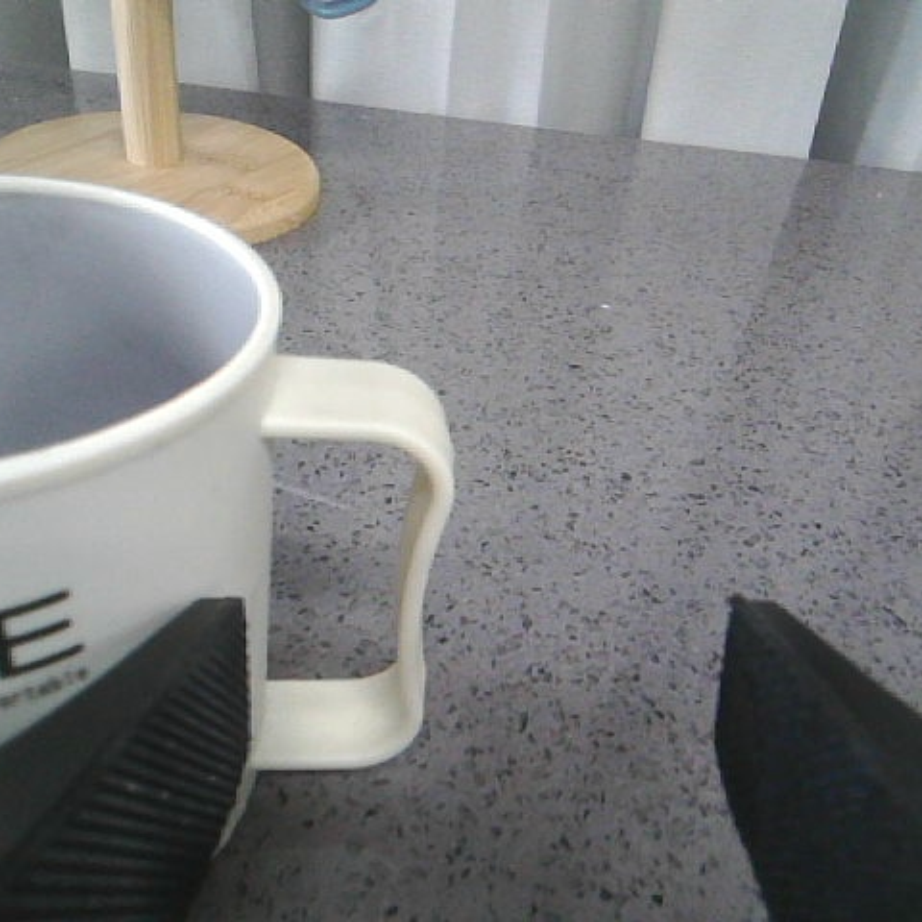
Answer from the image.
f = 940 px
1. Operator here: in the gripper camera, should I jog up or down to aim at the cup at 89,394? Answer in JSON.
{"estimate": "up"}
2. Tell me which way, left or right, the TCP should go for the cup at 89,394. Answer in JSON.
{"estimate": "left"}
3. The cup at 89,394 — depth? In metres, please. Answer in JSON.
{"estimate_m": 0.170}
